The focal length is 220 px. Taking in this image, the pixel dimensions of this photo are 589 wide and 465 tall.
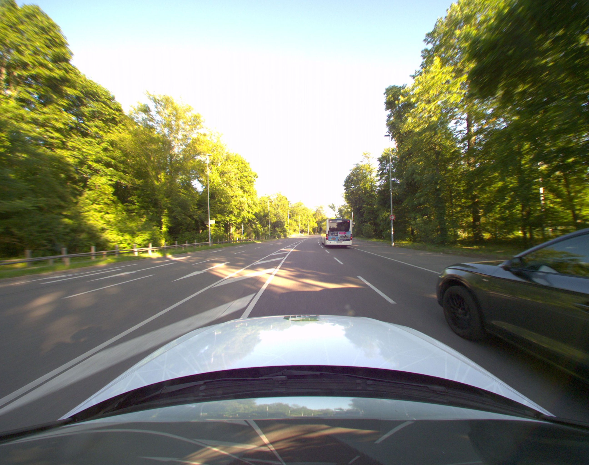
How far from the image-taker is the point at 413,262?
11556mm

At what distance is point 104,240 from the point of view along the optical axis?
17.3 metres

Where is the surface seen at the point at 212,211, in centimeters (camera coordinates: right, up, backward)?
(-1294, 298, -3296)

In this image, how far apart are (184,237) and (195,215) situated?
15.9ft

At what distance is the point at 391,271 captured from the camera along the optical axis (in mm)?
8800

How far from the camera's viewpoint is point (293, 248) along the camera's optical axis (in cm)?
2297

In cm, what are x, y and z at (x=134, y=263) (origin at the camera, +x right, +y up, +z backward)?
(-1041, -200, -1402)

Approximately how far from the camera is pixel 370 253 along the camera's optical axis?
16.7m

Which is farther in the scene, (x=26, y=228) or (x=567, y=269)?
(x=26, y=228)

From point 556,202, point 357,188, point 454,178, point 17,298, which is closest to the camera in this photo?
point 17,298

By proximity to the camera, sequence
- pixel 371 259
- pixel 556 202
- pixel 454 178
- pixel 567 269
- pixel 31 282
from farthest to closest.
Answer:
pixel 454 178, pixel 556 202, pixel 371 259, pixel 31 282, pixel 567 269

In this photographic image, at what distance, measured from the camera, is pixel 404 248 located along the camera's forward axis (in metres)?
21.7

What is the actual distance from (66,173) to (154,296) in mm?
21231

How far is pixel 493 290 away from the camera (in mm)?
2615

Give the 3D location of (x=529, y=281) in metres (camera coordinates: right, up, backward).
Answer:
(2.39, -0.52, -2.28)

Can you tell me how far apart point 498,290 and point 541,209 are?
17957 millimetres

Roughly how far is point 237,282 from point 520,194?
52.8ft

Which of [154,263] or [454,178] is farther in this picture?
[454,178]

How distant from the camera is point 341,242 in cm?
2054

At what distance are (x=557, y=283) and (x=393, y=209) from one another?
100 ft

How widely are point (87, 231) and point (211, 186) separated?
1956 centimetres

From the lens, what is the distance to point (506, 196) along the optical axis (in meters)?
14.2

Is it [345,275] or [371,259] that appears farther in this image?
[371,259]
